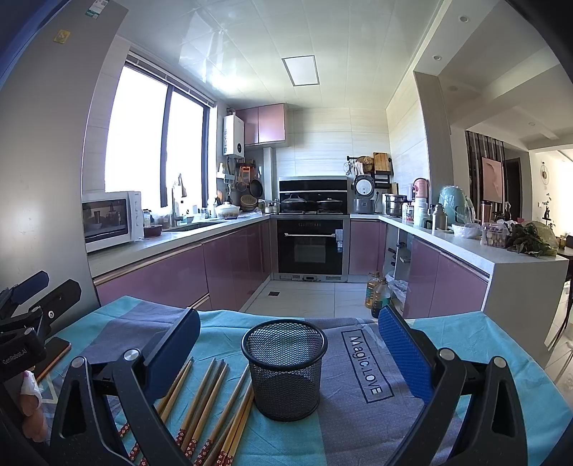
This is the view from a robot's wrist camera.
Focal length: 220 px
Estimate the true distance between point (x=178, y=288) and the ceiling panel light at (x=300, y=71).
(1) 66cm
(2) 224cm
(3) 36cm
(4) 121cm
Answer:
(2) 224cm
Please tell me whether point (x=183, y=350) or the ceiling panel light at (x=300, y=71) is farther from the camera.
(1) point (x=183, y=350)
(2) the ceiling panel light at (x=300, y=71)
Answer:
(2) the ceiling panel light at (x=300, y=71)
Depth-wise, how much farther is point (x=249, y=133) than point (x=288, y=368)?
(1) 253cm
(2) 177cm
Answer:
(1) 253cm
